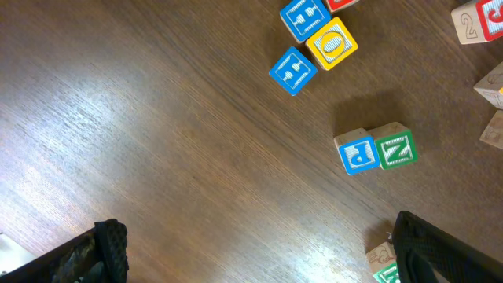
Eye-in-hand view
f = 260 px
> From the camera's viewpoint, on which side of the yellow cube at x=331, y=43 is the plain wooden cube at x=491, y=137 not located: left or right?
left
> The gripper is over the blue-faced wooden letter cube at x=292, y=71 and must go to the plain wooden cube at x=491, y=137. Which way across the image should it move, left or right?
right
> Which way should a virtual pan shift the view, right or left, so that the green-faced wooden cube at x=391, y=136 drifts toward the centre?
right
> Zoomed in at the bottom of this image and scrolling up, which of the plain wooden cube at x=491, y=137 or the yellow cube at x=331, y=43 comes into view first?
the plain wooden cube
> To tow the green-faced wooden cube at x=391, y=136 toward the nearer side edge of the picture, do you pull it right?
yes
